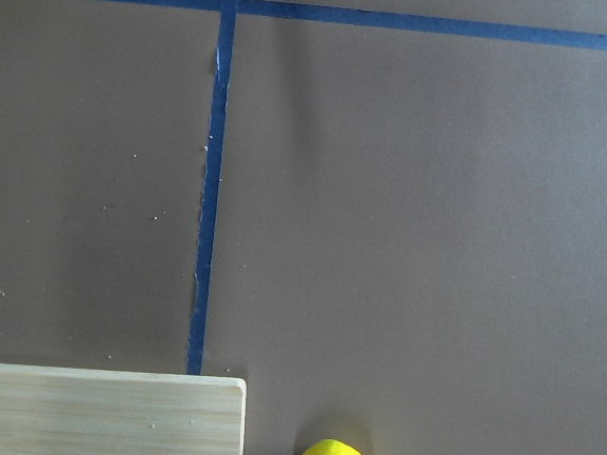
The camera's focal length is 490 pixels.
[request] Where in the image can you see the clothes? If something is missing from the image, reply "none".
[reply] none
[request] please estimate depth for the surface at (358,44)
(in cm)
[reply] The surface at (358,44) sits about 32.3 cm away.
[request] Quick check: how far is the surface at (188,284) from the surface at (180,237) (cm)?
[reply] It's about 3.2 cm.
